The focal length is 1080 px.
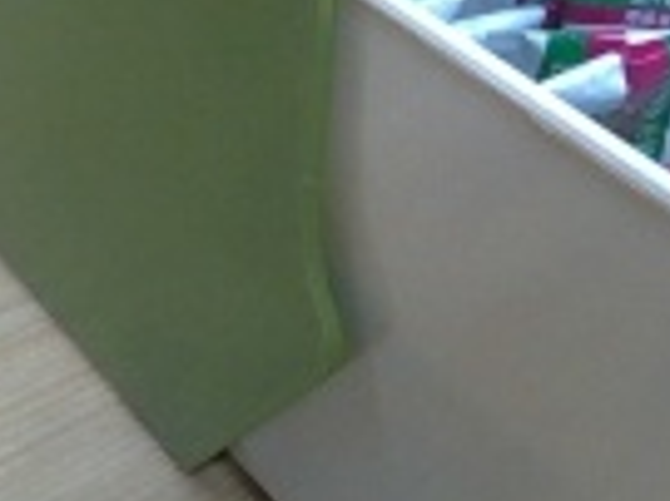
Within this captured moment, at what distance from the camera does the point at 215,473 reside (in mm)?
200

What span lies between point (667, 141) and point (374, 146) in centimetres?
7.9

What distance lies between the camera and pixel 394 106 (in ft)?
0.332

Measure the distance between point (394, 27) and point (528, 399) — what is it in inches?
1.51

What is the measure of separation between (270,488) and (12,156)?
3.01 inches

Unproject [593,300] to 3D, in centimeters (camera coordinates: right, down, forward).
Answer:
(2.2, 0.4, 9.4)

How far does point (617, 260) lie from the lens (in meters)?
0.089

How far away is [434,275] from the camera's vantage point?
0.108 metres

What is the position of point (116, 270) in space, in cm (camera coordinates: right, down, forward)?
(-3.7, 0.3, 18.0)

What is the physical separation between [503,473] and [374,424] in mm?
30

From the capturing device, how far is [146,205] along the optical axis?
16.0 centimetres

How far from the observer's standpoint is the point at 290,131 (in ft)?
0.393

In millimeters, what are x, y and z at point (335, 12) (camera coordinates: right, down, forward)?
(0, -25, 112)

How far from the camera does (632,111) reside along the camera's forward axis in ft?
0.541

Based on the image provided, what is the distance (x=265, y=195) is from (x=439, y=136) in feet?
0.128

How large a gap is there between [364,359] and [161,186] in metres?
0.038

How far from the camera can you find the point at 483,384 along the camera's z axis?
0.113 meters

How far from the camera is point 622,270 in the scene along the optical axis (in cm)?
9.0
